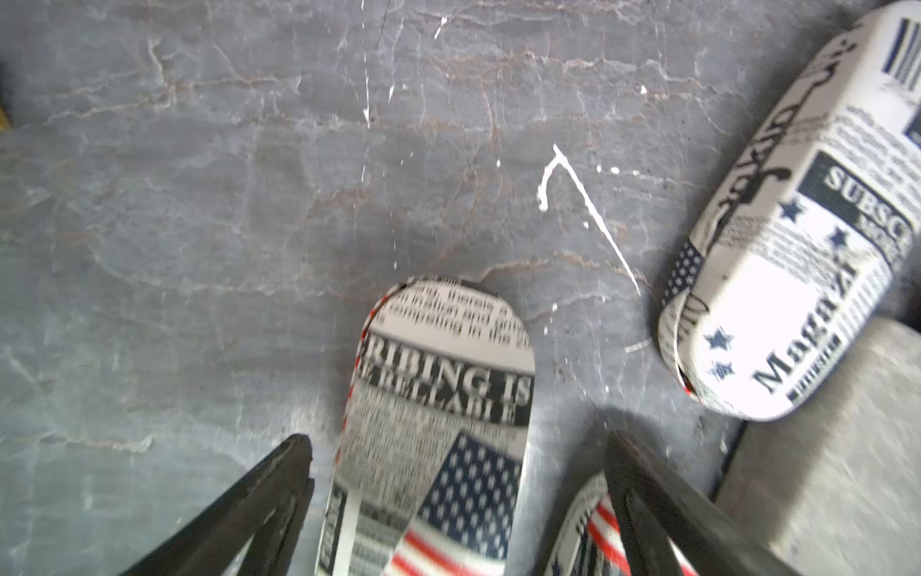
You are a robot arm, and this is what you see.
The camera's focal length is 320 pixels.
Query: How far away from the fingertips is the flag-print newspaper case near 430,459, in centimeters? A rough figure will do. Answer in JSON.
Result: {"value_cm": 1}
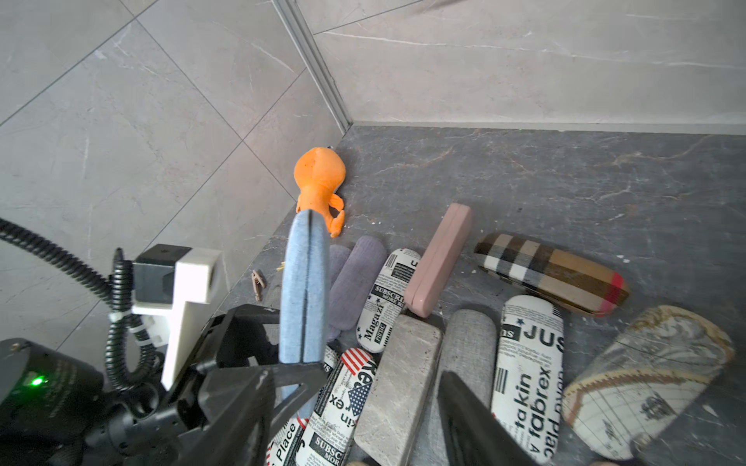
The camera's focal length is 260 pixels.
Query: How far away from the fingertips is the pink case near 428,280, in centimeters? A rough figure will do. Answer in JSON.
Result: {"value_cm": 27}
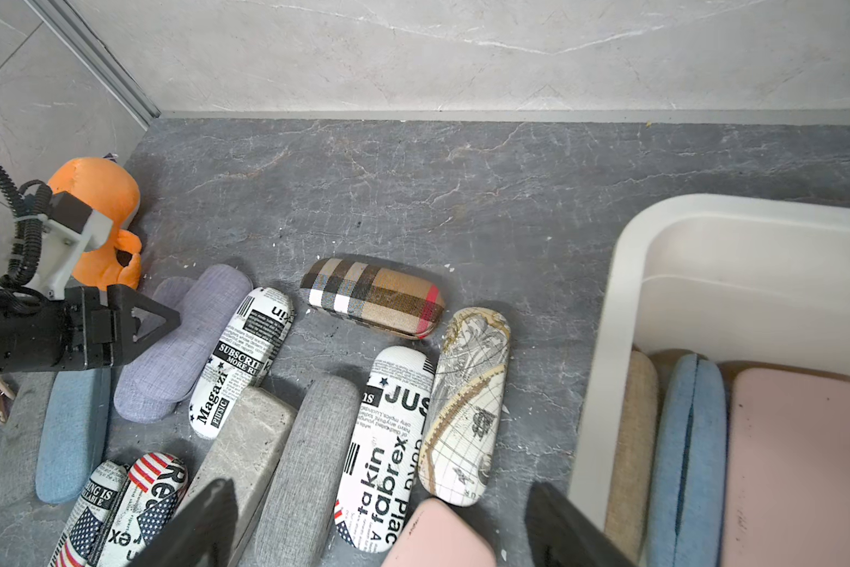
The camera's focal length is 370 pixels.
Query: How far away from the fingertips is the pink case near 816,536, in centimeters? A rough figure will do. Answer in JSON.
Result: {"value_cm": 27}
